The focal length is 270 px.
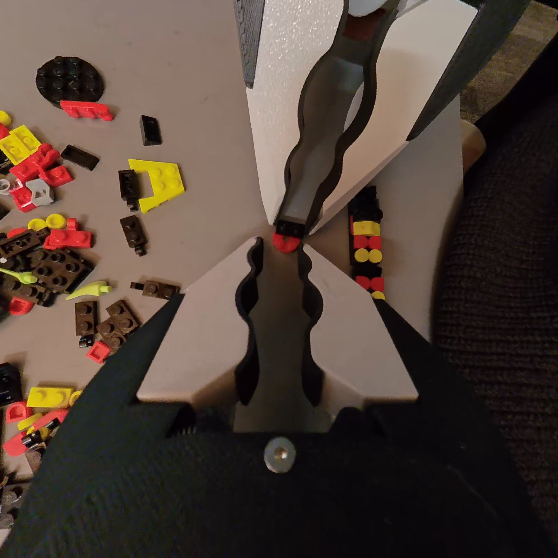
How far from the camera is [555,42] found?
0.726 ft

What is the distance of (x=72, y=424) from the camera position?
0.06m

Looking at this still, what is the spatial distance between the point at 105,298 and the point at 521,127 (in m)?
0.27

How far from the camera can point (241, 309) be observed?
9.1 cm

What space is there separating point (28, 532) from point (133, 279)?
10.9 cm

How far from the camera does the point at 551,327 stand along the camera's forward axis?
122mm

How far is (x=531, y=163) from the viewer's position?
6.11 inches

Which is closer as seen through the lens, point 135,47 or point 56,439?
point 56,439

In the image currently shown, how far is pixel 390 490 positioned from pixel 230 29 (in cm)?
24.3

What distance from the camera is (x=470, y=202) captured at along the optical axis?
164 millimetres

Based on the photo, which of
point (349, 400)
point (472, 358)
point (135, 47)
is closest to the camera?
point (349, 400)

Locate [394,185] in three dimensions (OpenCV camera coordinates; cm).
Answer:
(7.6, -6.2, 17.3)

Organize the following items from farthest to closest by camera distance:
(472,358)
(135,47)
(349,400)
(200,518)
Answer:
1. (135,47)
2. (472,358)
3. (349,400)
4. (200,518)

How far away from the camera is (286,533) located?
4.2 centimetres

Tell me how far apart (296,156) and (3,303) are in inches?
6.62

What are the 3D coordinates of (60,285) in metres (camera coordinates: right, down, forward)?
(-0.101, 0.003, 0.128)

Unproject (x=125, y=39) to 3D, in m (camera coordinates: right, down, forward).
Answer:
(-0.093, -0.146, 0.162)

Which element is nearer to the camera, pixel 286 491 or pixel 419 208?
pixel 286 491

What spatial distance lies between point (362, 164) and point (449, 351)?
0.351 ft

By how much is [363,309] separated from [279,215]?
0.08 meters

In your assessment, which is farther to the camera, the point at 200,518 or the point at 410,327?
the point at 410,327

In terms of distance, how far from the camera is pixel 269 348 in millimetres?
146

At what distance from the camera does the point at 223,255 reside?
0.15 meters
